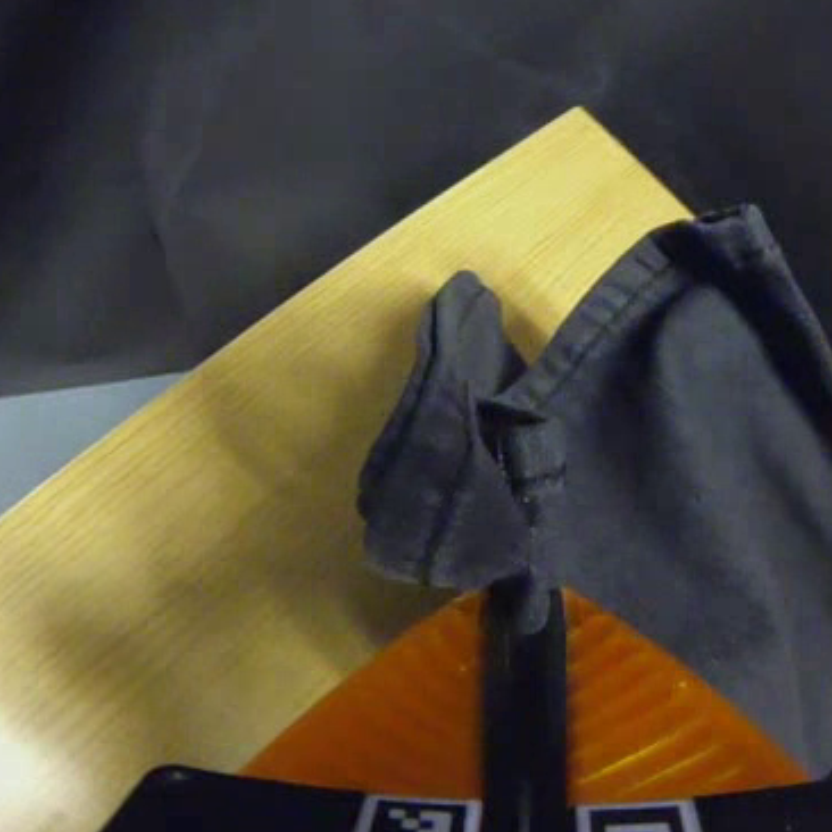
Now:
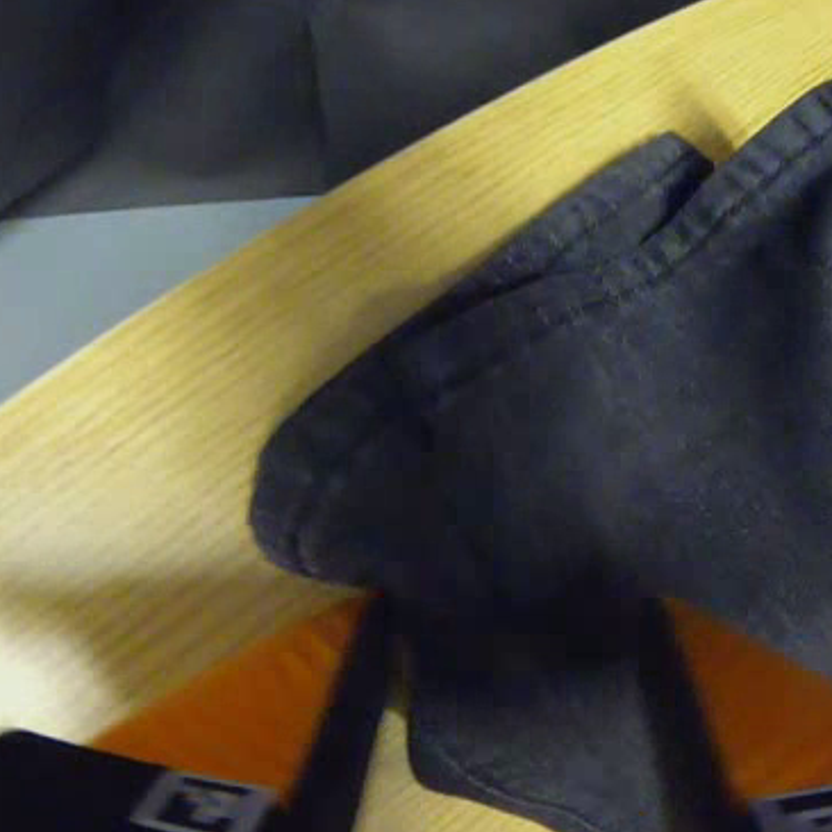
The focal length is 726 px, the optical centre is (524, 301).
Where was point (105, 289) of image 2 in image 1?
[8, 468]
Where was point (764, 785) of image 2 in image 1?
on the gripper
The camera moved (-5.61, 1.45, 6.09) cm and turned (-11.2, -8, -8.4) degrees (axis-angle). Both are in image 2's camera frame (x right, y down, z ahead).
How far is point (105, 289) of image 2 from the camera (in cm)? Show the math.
Match in image 1: (8, 468)
Lens distortion: too large to triangulate
Depth by eye: about 93.5 cm
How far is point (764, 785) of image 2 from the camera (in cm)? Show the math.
Match in image 1: it moves with the camera, so can't triangulate
Depth by eye: about 6.5 cm
